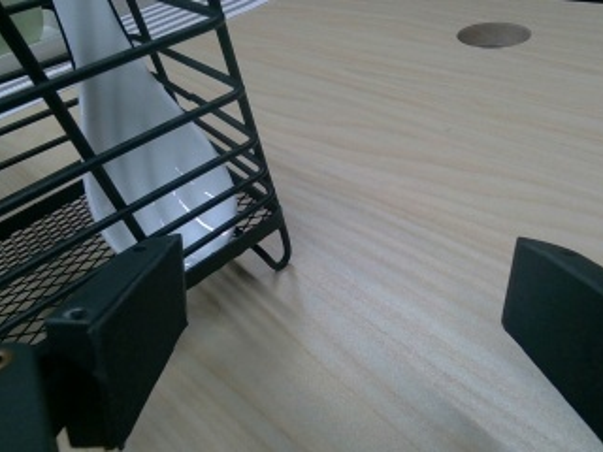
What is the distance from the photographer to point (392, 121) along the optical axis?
229 mm

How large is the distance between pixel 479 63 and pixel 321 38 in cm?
13.2

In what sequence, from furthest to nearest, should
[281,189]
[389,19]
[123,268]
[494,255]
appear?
[389,19] > [281,189] > [494,255] > [123,268]

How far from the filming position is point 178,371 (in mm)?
138

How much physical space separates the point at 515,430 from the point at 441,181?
10.8 cm

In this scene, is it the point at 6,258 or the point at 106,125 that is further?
the point at 6,258

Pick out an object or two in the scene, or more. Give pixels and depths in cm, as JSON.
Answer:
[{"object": "white spoon", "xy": [136, 110], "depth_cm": 13.2}]

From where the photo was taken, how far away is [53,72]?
14.88 inches

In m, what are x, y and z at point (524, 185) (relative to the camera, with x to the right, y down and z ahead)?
(0.097, -0.018, 0.177)

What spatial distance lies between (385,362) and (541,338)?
2.13 inches

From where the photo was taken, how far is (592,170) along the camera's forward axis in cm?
17.6

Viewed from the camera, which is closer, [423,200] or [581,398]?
[581,398]

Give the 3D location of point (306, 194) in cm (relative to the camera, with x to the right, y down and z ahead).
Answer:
(0.2, -1.5, 19.4)

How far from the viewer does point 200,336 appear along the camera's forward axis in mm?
147

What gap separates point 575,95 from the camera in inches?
8.69

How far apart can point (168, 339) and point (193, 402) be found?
63mm

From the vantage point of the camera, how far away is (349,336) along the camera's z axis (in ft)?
0.45

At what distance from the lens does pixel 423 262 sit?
0.15m
